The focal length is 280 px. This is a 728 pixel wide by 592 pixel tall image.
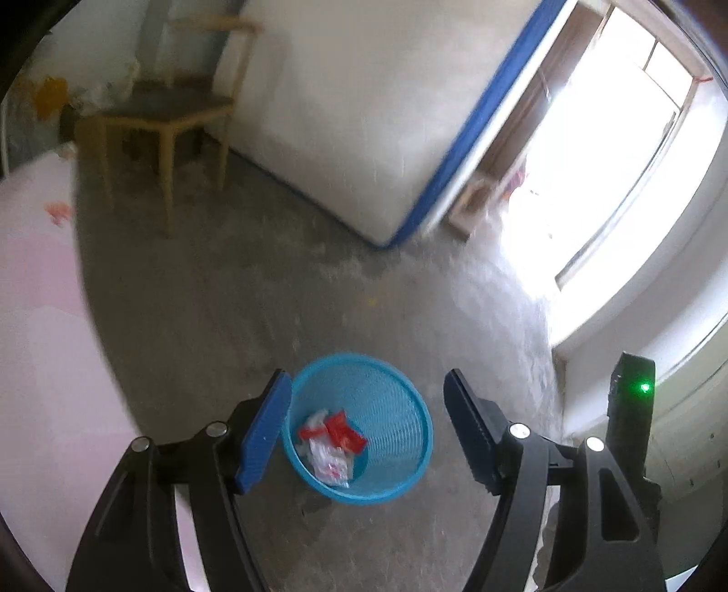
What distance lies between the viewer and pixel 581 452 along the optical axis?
0.061m

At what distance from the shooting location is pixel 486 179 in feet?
5.091

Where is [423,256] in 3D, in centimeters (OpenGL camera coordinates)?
(24.7, 20.8, -113.5)

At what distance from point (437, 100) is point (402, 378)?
2.618 feet

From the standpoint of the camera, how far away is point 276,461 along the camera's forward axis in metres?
0.470

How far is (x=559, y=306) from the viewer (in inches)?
58.49

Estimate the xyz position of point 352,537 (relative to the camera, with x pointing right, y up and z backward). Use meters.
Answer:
(-0.023, -0.454, -0.415)

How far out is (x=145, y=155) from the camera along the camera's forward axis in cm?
89.8

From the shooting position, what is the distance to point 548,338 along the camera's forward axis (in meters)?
1.177

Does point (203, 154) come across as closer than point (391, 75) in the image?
No

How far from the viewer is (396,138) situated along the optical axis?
0.782m

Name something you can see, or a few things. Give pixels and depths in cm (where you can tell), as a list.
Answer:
- light-blue mesh basket [391,401]
- wooden chair [164,123]: 43.7 cm

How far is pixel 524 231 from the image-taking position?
2.130 metres

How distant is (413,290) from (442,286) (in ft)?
0.540

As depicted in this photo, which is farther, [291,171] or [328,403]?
[291,171]

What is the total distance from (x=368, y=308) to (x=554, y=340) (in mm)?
1043

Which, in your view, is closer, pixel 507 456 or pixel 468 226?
pixel 507 456

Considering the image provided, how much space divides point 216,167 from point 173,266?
642 mm
